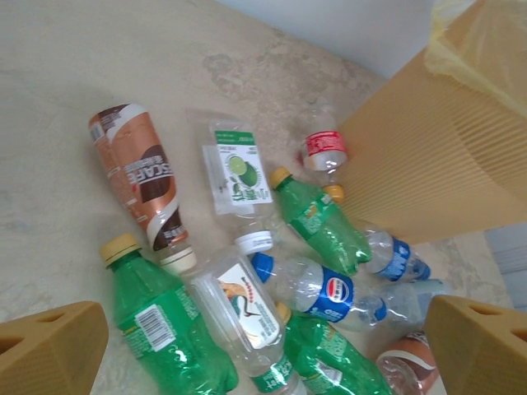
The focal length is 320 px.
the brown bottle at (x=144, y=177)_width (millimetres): 54
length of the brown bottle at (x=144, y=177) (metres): 0.160
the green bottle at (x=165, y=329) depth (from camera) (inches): 9.5
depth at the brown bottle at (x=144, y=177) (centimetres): 28.5
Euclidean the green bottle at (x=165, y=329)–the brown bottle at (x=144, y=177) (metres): 0.129
